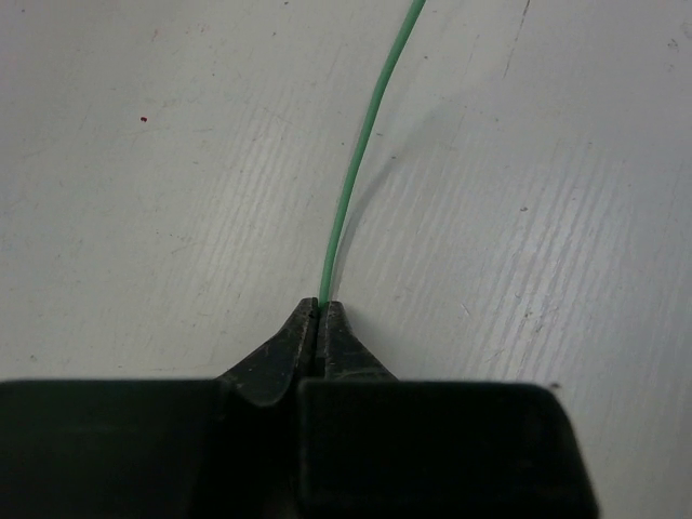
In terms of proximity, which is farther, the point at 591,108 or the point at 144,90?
the point at 144,90

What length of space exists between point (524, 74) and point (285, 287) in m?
0.117

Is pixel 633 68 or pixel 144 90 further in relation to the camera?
pixel 144 90

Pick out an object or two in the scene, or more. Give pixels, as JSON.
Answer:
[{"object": "cable", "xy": [360, 150]}]

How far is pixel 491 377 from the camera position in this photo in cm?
14.3

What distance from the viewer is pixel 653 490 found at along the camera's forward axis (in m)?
0.132

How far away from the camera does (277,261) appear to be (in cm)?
15.9

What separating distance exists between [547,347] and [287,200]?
0.346 feet

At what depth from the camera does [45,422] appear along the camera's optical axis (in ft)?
0.108

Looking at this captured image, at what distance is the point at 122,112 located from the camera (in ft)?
0.579

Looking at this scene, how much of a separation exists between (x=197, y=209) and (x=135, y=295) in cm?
4.2

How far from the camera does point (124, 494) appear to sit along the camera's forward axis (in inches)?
1.18

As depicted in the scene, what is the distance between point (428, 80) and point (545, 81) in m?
0.042

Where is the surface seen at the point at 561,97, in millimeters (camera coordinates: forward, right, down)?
(151, 80, -60)

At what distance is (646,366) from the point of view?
0.136 metres

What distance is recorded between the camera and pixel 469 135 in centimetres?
15.4

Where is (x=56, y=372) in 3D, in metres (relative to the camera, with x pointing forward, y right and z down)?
(0.166, -0.111, 0.043)
